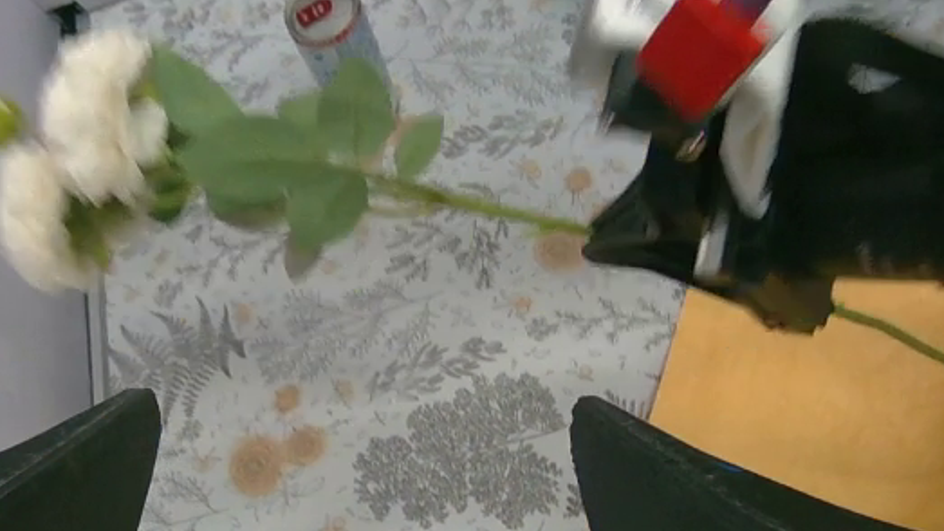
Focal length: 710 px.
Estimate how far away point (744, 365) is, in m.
0.464
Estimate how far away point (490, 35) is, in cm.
58.3
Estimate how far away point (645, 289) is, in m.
0.497
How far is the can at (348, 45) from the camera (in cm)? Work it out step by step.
True span ≈ 5.1 cm
Edge pixels: (305, 63), (373, 35)
Span in pixels = √((373 - 305)² + (63 - 35)²) = 74 px
Depth = focal length × true span / span in pixels = 710 × 5.1 / 74 = 48.9 cm
